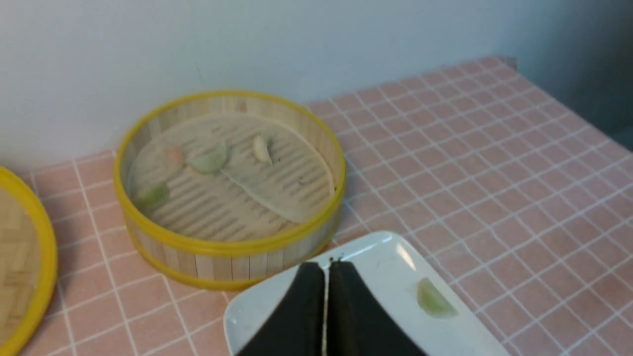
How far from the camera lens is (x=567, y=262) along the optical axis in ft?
1.848

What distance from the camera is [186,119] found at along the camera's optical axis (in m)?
0.581

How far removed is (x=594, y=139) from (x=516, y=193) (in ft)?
0.835

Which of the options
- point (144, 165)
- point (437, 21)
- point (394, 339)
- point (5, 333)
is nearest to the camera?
point (394, 339)

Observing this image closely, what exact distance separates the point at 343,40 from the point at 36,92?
1.341 feet

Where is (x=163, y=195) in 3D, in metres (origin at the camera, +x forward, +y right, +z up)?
(0.503, -0.174, -0.013)

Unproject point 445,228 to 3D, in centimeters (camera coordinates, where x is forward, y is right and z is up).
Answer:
(58.0, 16.5, -5.9)

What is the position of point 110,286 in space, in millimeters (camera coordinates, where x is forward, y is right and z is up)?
(462, -215, -106)

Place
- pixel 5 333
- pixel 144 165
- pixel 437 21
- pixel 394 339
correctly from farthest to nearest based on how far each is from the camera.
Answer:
pixel 437 21 > pixel 144 165 > pixel 5 333 > pixel 394 339

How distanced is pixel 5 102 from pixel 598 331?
69.7cm

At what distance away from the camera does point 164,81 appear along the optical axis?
570mm

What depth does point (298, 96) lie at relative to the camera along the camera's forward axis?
70.2cm

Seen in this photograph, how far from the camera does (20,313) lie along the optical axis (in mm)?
417

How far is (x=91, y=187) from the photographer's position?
55.3cm

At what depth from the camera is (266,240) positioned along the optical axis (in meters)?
0.437

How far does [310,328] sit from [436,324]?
411mm

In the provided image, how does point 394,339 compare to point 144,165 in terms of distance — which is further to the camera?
point 144,165

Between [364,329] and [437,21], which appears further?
[437,21]

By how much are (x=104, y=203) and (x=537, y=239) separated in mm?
548

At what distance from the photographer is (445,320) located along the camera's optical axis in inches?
18.09

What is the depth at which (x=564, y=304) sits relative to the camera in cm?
51.4

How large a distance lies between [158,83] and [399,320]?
406mm
